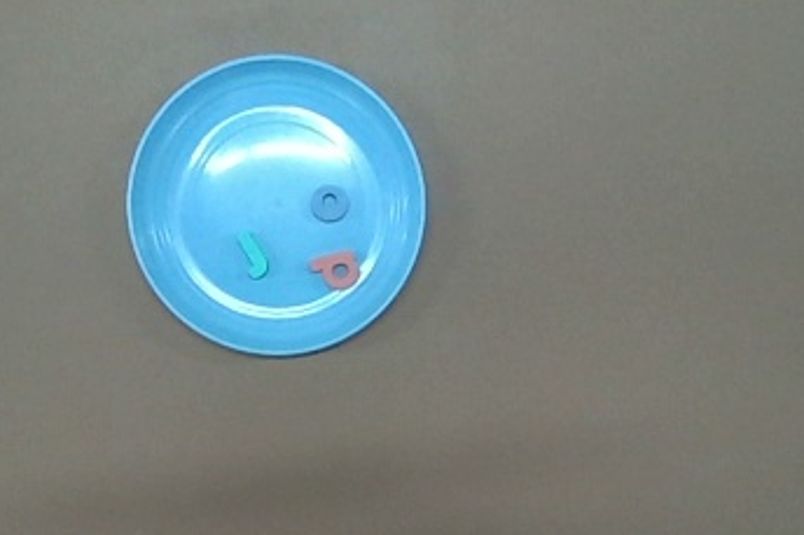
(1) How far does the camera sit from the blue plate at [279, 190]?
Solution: 24.3 in.
